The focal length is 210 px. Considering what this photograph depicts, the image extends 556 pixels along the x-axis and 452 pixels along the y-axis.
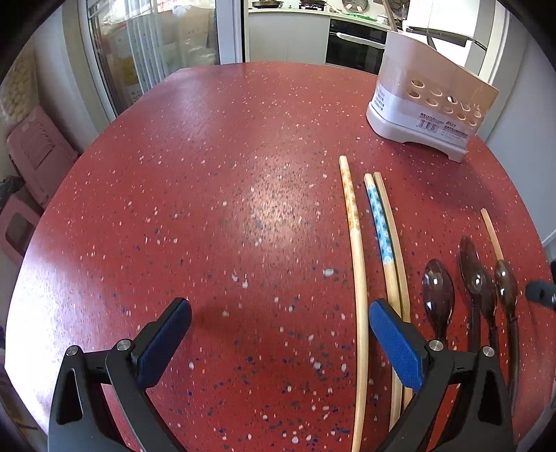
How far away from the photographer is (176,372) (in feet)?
0.31

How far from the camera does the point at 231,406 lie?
0.09 metres

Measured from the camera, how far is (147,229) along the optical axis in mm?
142

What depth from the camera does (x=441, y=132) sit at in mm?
182

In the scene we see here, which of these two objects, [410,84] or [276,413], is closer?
[276,413]

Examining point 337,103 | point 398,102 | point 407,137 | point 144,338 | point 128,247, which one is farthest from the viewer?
point 337,103

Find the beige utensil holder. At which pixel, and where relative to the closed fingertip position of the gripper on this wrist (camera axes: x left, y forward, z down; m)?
(427, 104), offset (-0.163, 0.030, -0.180)

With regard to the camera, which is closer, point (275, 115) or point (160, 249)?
point (160, 249)

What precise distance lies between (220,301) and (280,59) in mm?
2091

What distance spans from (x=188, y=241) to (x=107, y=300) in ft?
0.26

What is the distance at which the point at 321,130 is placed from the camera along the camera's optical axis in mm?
211

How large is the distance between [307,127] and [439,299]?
0.21 metres

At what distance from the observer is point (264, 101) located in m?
0.25

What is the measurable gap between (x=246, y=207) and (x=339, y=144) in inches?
4.74

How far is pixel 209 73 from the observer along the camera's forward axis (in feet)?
1.17

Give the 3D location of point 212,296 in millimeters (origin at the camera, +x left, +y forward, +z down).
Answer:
(40, 119, 35)

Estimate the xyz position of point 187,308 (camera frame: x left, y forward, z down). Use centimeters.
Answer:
(4.9, 10.2, 3.8)

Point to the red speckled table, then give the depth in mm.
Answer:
(209, 209), 152 mm

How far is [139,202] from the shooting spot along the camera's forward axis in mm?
156
